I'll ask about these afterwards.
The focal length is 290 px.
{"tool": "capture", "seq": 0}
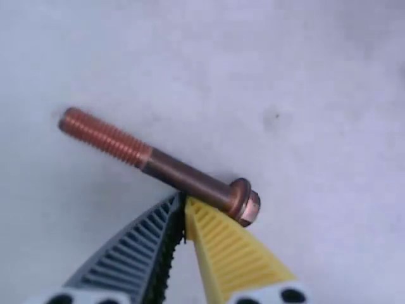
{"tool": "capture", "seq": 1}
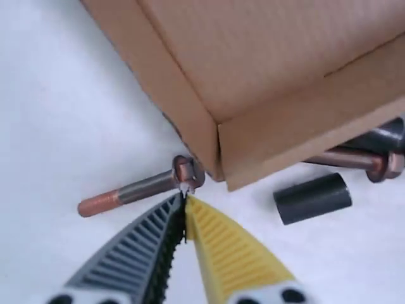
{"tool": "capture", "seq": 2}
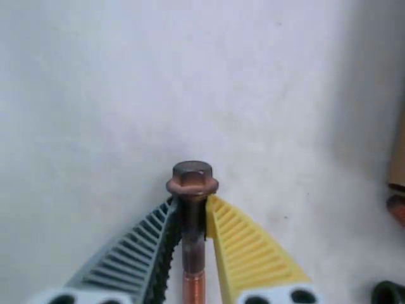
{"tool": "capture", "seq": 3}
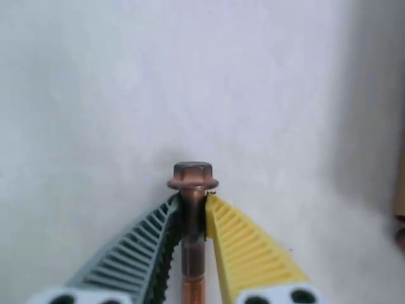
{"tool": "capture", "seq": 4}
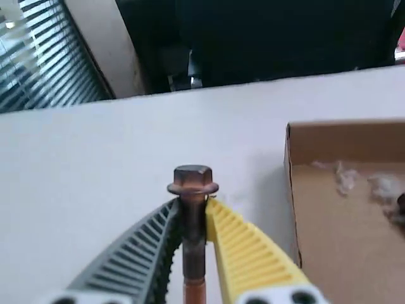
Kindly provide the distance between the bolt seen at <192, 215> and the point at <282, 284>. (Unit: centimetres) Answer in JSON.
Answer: {"estimate_cm": 5}
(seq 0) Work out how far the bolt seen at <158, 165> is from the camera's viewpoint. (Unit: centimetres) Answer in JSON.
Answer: {"estimate_cm": 12}
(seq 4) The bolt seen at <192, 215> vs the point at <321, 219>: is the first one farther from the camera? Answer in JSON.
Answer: {"estimate": false}
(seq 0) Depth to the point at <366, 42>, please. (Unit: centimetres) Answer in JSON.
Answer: {"estimate_cm": 11}
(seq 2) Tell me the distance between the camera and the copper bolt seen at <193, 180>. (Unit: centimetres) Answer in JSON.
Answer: {"estimate_cm": 11}
